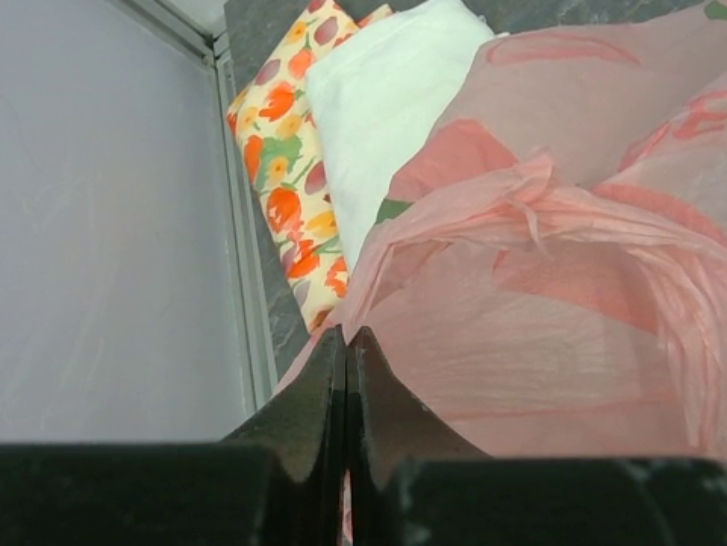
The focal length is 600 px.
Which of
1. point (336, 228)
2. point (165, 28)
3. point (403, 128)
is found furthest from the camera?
point (165, 28)

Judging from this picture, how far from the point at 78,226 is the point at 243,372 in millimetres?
195

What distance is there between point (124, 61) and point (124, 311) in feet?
0.941

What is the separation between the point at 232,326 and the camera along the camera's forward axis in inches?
22.98

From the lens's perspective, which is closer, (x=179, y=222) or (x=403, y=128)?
(x=403, y=128)

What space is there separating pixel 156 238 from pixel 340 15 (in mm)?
263

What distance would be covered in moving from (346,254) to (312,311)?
51 mm

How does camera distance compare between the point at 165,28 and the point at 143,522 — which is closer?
the point at 143,522

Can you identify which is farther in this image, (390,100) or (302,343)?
(302,343)

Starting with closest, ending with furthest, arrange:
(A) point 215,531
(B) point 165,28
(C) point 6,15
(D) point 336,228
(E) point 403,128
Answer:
(A) point 215,531 < (E) point 403,128 < (D) point 336,228 < (C) point 6,15 < (B) point 165,28

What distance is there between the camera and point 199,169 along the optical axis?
0.642 m

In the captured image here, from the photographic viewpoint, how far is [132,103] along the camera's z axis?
59.5 centimetres

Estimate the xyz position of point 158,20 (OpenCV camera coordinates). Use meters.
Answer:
(-0.234, -0.288, 0.666)

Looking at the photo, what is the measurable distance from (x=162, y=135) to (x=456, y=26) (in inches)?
13.42

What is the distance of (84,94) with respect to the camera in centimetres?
54.2

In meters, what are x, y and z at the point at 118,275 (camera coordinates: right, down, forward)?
(-0.205, 0.002, 0.493)

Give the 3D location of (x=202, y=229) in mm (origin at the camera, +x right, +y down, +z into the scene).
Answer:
(-166, -44, 607)

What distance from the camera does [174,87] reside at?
66.6 cm

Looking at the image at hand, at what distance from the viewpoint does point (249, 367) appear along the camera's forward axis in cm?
56.1

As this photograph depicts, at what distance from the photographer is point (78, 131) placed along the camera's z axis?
518 millimetres

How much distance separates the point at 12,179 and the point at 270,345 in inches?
9.32

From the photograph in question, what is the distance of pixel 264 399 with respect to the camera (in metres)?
0.516

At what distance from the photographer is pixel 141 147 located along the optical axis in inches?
22.82
